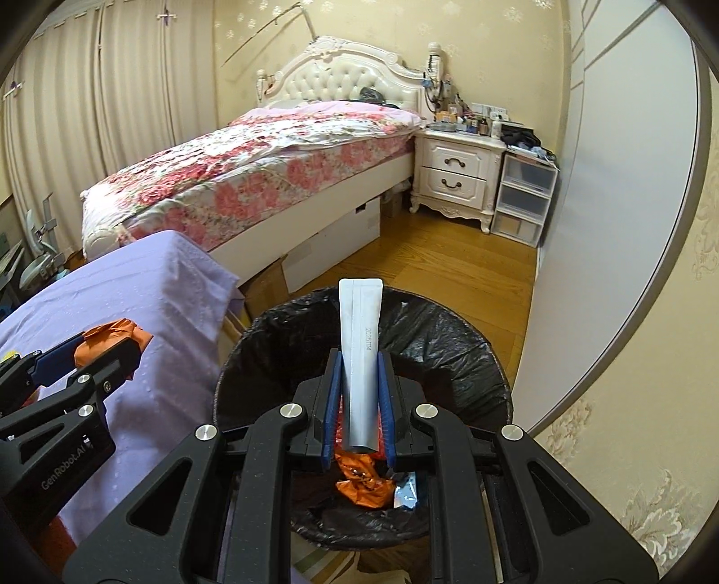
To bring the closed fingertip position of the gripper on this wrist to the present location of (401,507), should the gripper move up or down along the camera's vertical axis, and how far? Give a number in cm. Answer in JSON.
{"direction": "down", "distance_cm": 16.6}

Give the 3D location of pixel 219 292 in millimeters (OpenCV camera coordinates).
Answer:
(-204, 4, 366)

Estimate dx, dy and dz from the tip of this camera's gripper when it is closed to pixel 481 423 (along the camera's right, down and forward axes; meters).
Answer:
(0.107, 0.084, 0.083)

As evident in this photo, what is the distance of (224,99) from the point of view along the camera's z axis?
2.367m

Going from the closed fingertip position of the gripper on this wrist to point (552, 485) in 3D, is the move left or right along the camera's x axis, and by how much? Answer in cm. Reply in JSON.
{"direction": "right", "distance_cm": 4.5}

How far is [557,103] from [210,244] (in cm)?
203.2

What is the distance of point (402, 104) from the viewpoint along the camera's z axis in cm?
164.9

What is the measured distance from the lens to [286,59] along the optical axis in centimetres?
190.0

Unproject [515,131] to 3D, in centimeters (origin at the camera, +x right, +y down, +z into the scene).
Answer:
(89.7, -91.8, 123.6)

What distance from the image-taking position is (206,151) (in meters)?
0.851

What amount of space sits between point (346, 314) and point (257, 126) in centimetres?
191.9

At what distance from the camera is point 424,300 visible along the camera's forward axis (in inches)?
12.23

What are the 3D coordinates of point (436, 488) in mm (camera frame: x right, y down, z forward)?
(17, 44, 48)

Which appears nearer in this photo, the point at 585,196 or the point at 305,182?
the point at 585,196

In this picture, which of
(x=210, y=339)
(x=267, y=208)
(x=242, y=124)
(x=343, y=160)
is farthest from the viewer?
(x=242, y=124)

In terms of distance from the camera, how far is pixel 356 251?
4.633 feet

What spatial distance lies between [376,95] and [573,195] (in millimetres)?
1527

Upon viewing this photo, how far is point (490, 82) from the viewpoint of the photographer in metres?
1.300

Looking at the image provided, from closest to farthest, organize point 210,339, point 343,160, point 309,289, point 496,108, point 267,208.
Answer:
point 210,339, point 267,208, point 343,160, point 309,289, point 496,108

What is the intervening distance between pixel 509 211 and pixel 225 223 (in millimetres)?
1469

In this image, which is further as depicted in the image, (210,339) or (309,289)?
(309,289)

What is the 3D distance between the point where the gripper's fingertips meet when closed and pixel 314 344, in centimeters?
20.5

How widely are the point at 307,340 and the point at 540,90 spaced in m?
1.983

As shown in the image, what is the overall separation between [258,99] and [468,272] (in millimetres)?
2674

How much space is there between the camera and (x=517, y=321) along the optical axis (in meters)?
1.010

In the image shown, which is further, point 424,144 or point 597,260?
point 424,144

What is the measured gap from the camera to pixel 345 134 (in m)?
1.013
